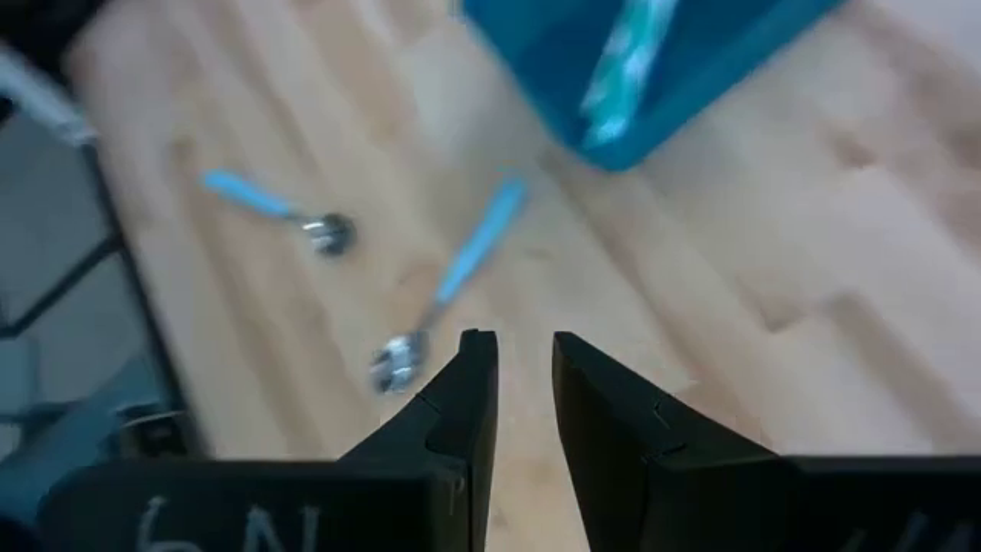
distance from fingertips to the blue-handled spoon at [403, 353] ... 21.4cm
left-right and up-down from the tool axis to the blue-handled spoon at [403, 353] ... left: 6.3cm, down: 10.0cm
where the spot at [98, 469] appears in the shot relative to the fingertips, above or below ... below
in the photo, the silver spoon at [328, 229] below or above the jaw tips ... above
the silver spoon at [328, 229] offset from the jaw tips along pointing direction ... 23.9cm
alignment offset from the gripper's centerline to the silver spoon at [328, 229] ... left: 12.1cm, down: 3.7cm
